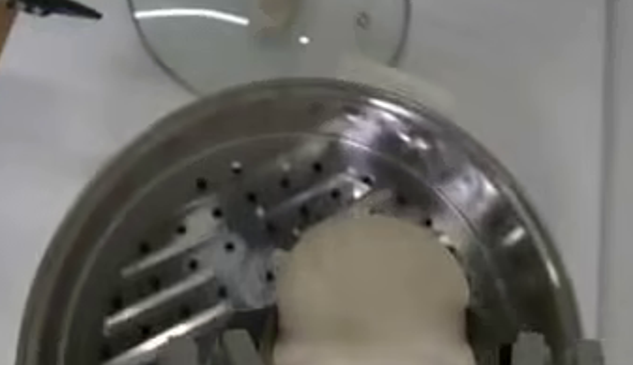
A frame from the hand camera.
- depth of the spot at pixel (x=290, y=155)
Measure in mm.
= 411
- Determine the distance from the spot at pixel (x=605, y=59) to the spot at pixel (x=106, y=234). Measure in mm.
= 568
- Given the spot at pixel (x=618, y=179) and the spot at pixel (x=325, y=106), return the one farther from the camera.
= spot at pixel (x=618, y=179)
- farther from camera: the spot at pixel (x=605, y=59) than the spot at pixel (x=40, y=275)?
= yep
